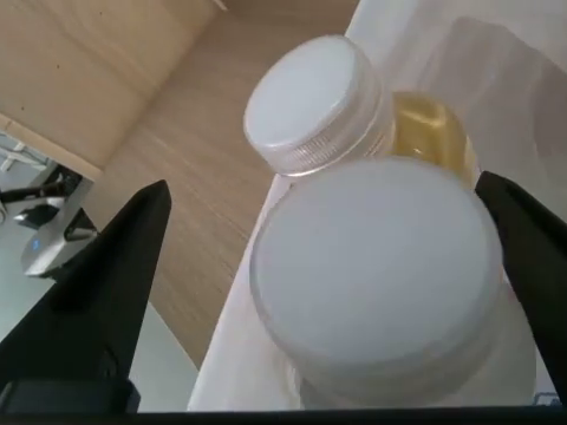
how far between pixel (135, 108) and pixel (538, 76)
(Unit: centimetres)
47.1 cm.

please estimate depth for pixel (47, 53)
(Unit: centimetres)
44.5 cm.

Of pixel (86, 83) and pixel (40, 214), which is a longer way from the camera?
Pixel (40, 214).

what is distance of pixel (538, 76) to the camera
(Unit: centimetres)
23.2 cm.

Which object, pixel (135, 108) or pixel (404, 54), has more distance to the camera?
Pixel (135, 108).

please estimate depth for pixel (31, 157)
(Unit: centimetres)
211.9 cm.

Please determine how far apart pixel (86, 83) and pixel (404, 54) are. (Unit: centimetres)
43.3 cm.

